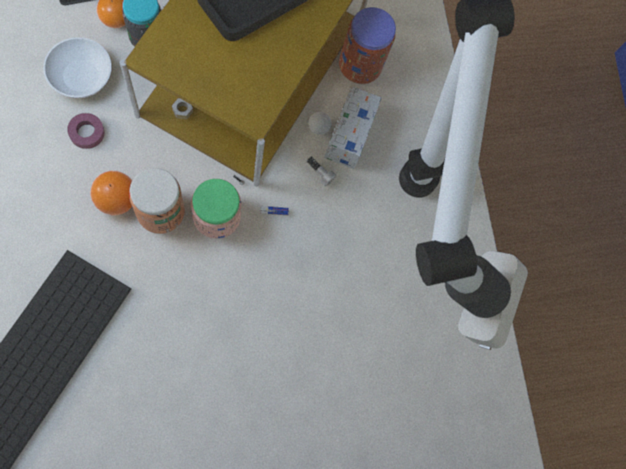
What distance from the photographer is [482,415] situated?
1316mm

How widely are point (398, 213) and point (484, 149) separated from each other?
958 millimetres

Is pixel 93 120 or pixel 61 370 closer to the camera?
pixel 61 370

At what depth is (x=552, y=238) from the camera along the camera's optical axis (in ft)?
7.25

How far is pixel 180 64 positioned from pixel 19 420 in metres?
0.63

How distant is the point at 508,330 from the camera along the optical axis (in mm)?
1053

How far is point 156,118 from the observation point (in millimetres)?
1381

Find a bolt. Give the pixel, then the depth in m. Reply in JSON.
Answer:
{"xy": [321, 171], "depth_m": 1.379}

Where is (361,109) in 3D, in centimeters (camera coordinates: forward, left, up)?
(136.9, -8.7, 22.6)

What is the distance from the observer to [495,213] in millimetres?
2210

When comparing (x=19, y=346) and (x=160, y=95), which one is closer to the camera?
(x=19, y=346)

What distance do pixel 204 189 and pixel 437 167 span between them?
402mm

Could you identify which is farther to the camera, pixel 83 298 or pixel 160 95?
pixel 160 95

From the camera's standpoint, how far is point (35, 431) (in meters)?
1.23

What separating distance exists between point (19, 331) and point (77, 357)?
0.11 meters

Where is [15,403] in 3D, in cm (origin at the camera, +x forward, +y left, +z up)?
(122.4, 48.3, -27.5)

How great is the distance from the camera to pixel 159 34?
1216 millimetres

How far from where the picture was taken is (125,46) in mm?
1427
